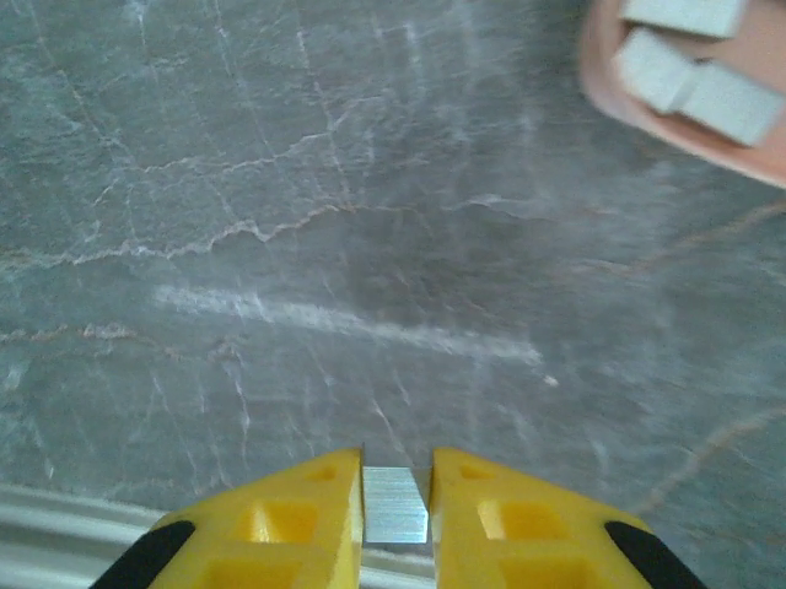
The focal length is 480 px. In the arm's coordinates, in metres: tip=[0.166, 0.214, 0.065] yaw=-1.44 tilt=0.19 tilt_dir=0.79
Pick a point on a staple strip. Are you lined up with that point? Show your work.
Staple strip: pixel (396, 507)
Going straight down, the gripper lands at: (399, 470)
Gap right in the picture ≈ -0.001 m
Gap up in the picture ≈ -0.005 m
Picture right, in the arm's axes = (cos(yaw), sin(yaw)) = (cos(-1.44), sin(-1.44)) = (0.130, -0.991)
Picture up, in the arm's axes = (-sin(yaw), cos(yaw)) = (0.991, 0.130)
Move = gap right × picture right + gap up × picture up = -0.001 × (0.130, -0.991) + (-0.005) × (0.991, 0.130) = (-0.005, 0.000) m
Goal = tip + move = (0.166, 0.214) + (-0.005, 0.000) = (0.161, 0.214) m
Distance to move = √((-0.005)² + 0.000²) = 0.005 m
Lined up (within 0.02 m)? 0.005 < 0.02, so yes
